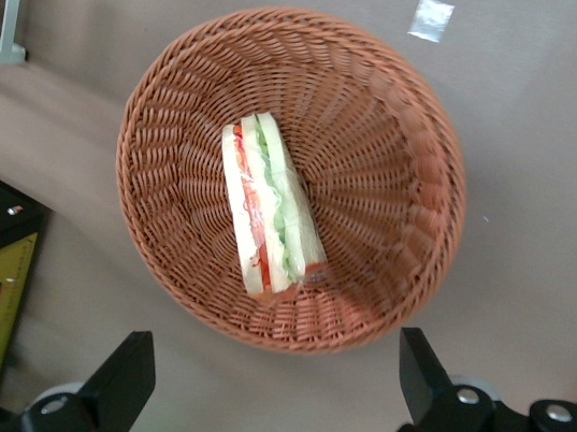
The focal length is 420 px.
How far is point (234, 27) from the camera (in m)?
0.313
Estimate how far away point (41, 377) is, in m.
0.541
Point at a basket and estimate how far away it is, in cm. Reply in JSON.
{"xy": [409, 198], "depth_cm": 36.3}
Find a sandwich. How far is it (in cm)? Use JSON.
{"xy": [269, 211], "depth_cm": 30.2}
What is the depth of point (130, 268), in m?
0.463
